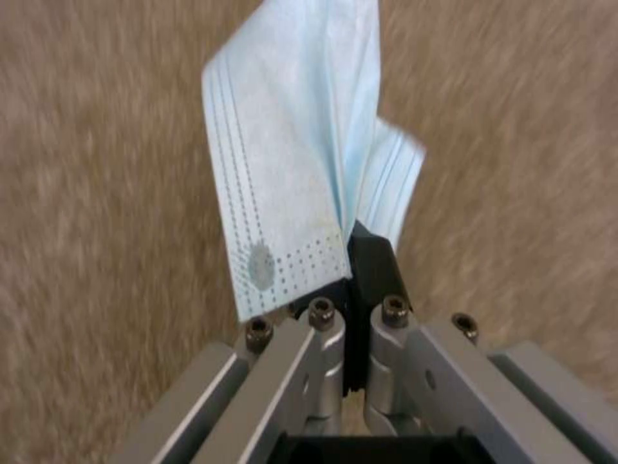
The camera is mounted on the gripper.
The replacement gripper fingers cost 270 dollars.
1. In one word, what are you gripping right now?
Mask
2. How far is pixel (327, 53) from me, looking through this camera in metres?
0.137
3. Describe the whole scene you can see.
My grey metal gripper with black fingertips is pinching a folded, pale blue and white disposable face mask. Below it is a blurry, brown, carpet-like surface, and no other loose objects are in view.
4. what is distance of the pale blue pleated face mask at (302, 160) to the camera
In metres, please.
0.127
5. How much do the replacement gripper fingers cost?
270 dollars
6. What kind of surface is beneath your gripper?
A brown carpet-like surface is beneath my gripper.
